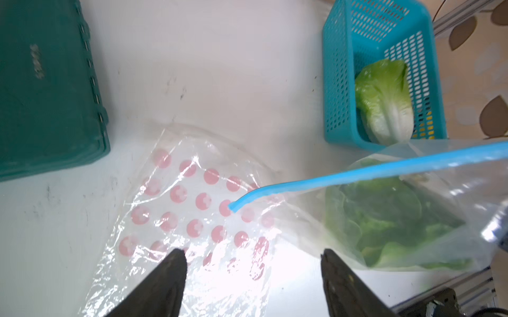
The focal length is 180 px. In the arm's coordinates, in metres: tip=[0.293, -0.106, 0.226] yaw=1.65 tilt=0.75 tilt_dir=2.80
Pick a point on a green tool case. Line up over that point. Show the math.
Green tool case: at (53, 116)
Going straight down, the gripper lands at: (207, 217)
Gap right in the image ≈ -0.182 m
Gap up in the image ≈ 0.115 m
Image right, in the arm's axes = (cos(yaw), sin(yaw)) = (cos(1.65), sin(1.65)) = (-0.079, 0.997)
Image up, in the arm's axes = (-sin(yaw), cos(yaw)) = (-0.997, -0.079)
Move = gap right × image right + gap up × image up = -0.182 × (-0.079, 0.997) + 0.115 × (-0.997, -0.079) = (-0.100, -0.191) m
New position = tip + move = (0.293, -0.106) + (-0.100, -0.191) = (0.193, -0.297) m
Length of the move = √((-0.100)² + (-0.191)²) = 0.216 m
Already lined up (within 0.02 m)? 0.216 ≥ 0.02, so no
